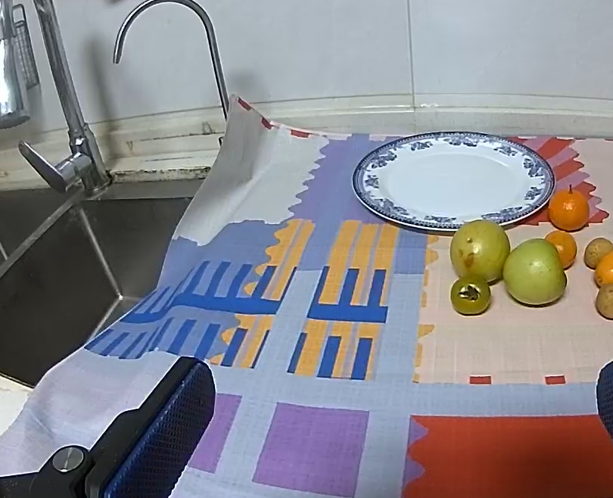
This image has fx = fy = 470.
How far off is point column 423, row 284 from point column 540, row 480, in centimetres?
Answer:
Approx. 18.8 cm
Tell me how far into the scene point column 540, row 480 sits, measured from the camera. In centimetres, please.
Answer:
Approx. 21.1 cm
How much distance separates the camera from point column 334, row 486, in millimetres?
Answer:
Approx. 241 mm
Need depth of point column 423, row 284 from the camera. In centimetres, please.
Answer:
Approx. 36.5 cm
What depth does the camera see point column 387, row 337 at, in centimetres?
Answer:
Approx. 32.8 cm
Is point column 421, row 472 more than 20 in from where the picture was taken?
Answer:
No
